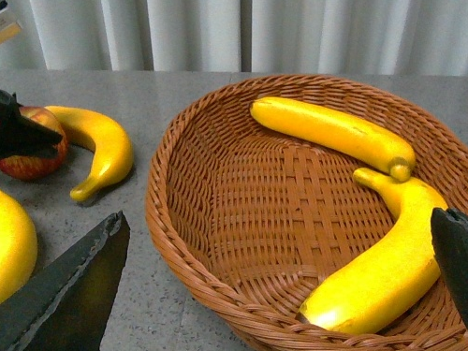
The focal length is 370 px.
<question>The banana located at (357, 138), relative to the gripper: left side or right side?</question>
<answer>right</answer>
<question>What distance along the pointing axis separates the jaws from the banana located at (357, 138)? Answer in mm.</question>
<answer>241 mm</answer>
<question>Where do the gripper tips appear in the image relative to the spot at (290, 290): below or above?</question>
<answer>above</answer>
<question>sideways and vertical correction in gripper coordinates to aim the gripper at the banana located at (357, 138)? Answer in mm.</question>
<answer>right 108 mm; down 113 mm</answer>
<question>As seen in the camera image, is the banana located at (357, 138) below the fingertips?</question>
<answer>no</answer>
